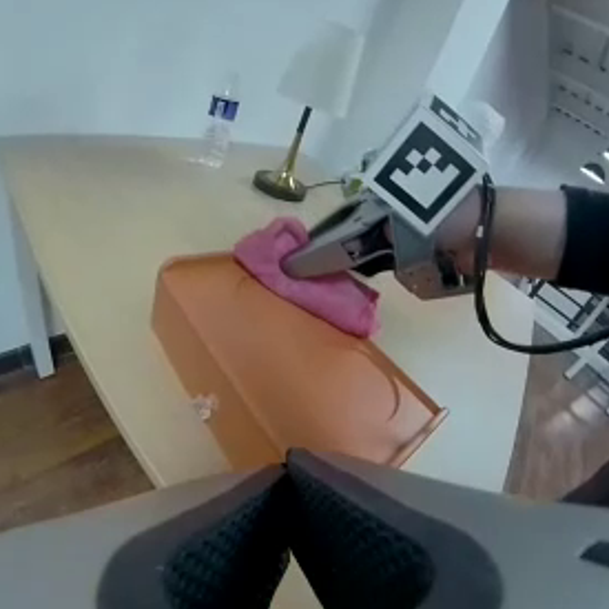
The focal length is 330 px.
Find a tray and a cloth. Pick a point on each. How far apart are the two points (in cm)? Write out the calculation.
Tray: pixel (291, 370), depth ≈ 24.2 cm
Cloth: pixel (322, 286), depth ≈ 31.5 cm
Offset in the image plane ≈ 7.1 cm
Depth offset = 31.5 − 24.2 = 7.3 cm
Total distance = √(offset in the image plane² + depth offset²) = √(7.1² + 7.3²) = 10.2 cm
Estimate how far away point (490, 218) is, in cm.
21.3
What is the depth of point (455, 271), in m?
0.257
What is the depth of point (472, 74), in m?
1.404
